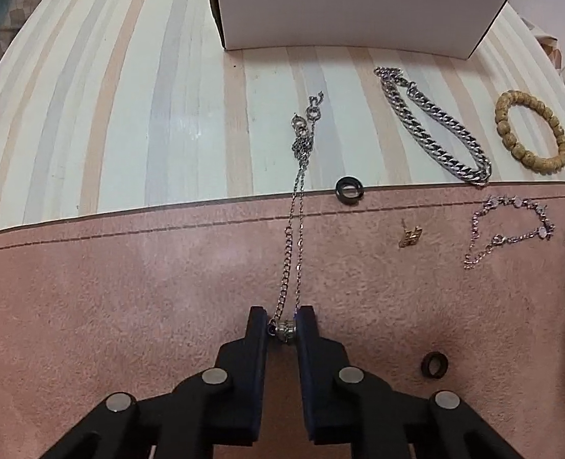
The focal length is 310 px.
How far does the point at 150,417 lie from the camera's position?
6.0 centimetres

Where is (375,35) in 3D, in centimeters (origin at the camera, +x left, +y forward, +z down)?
(-6.1, 16.9, -12.6)

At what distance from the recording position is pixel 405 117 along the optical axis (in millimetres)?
159

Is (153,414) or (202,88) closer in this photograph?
(153,414)

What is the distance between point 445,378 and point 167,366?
131 mm

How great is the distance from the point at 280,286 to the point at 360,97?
11.4 cm

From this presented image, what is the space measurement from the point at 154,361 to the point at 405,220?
0.445 ft

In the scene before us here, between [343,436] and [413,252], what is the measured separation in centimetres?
9.9

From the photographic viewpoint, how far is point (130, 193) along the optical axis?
145mm

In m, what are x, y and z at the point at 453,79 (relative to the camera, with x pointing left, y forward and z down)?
(-0.117, 0.174, -0.103)

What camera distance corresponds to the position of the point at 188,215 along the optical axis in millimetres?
142

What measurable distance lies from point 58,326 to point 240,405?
0.392 ft

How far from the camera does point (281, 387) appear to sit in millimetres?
123

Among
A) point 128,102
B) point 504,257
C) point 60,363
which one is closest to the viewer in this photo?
point 60,363

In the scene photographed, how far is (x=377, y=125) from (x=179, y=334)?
0.146 m

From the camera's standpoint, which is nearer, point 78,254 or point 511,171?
point 78,254

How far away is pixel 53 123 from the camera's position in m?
0.157

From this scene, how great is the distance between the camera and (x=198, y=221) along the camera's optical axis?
142 millimetres

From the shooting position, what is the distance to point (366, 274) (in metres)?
0.137

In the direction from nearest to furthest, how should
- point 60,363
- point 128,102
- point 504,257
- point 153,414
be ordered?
point 153,414, point 60,363, point 504,257, point 128,102

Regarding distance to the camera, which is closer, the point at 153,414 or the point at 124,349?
the point at 153,414

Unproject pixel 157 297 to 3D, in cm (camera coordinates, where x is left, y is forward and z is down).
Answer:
(5.6, 13.1, 3.1)

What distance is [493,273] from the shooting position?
5.45 inches
